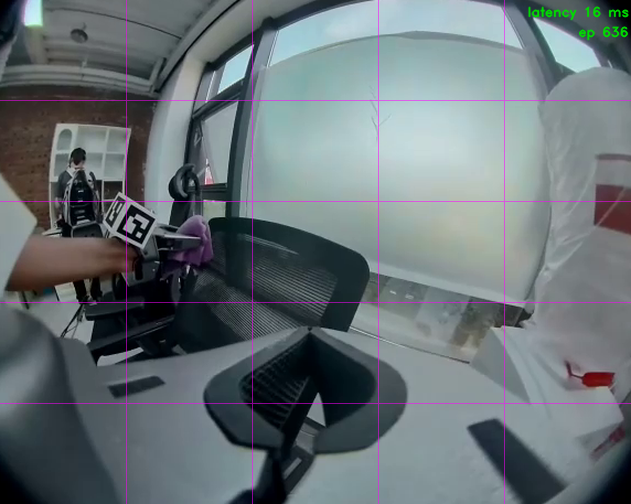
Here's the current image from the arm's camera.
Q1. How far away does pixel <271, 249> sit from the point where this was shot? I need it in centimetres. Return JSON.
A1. {"result_cm": 31.2}

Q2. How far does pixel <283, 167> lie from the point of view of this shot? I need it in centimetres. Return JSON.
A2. {"result_cm": 86.6}

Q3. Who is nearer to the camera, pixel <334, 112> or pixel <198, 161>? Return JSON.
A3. {"result": "pixel <334, 112>"}

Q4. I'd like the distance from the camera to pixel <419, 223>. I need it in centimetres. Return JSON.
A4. {"result_cm": 60.8}

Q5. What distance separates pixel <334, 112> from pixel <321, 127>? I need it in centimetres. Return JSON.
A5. {"result_cm": 9.7}

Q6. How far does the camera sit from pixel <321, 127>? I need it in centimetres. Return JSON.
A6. {"result_cm": 71.7}

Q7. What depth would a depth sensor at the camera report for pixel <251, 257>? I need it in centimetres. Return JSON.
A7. {"result_cm": 33.8}

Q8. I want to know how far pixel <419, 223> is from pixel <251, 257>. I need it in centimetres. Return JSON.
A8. {"result_cm": 63.2}

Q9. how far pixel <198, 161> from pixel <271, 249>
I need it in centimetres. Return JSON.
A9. {"result_cm": 175.7}

